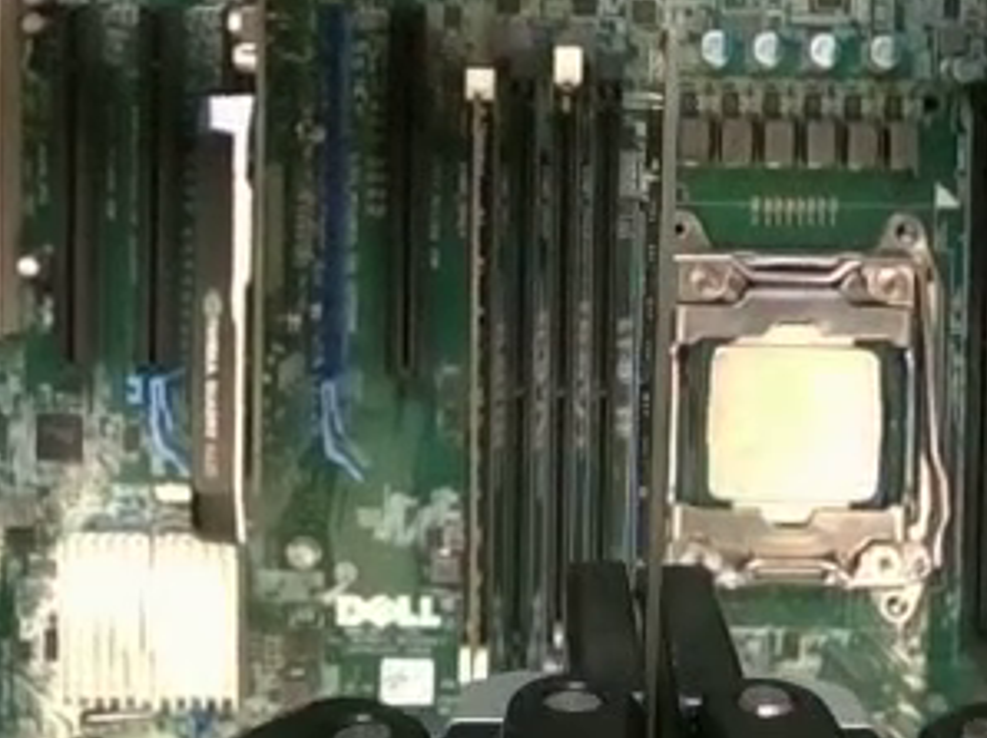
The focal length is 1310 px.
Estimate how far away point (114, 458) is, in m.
0.326
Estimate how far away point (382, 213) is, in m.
0.325
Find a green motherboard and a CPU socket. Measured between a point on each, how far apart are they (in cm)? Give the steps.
Green motherboard: at (385, 130), depth ~ 32.5 cm
CPU socket: at (803, 428), depth ~ 32.0 cm
Difference in the image plane ~ 12.6 cm
Depth difference = 32.5 - 32.0 = 0.5 cm
Distance = sqrt(difference in the image plane**2 + depth difference**2) = sqrt(12.6**2 + 0.5**2) = 12.6 cm
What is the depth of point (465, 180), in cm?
32.5
